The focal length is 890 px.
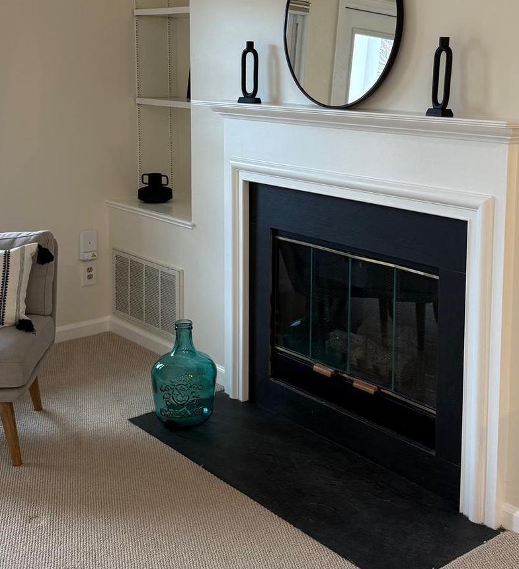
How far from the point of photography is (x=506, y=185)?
2.50m

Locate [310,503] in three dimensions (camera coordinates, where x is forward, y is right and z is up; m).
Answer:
(2.91, 0.16, -0.70)

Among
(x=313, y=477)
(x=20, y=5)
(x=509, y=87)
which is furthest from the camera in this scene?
(x=20, y=5)

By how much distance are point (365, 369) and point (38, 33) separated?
2.22m

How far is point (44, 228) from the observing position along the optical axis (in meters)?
4.34

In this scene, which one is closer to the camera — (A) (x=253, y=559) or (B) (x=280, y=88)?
(A) (x=253, y=559)

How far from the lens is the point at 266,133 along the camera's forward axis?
3322 mm

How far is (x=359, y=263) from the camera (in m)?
3.12

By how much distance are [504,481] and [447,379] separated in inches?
13.7

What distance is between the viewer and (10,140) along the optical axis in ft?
13.5

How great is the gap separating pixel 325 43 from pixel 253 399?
1.48 metres

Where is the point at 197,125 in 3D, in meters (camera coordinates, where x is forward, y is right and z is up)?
(3.75, -0.26, 0.68)

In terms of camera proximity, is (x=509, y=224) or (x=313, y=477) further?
(x=313, y=477)

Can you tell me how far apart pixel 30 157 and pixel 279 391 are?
1.68 metres

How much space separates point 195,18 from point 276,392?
1579mm

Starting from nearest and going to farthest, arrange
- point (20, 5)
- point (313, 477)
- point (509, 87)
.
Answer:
1. point (509, 87)
2. point (313, 477)
3. point (20, 5)

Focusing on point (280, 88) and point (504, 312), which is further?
point (280, 88)

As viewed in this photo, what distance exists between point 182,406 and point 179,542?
76cm

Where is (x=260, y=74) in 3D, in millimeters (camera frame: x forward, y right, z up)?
(3380, 5, 807)

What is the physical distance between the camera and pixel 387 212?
115 inches

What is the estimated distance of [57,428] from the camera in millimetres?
3483

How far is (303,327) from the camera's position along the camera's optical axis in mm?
3452

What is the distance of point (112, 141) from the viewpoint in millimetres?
4455
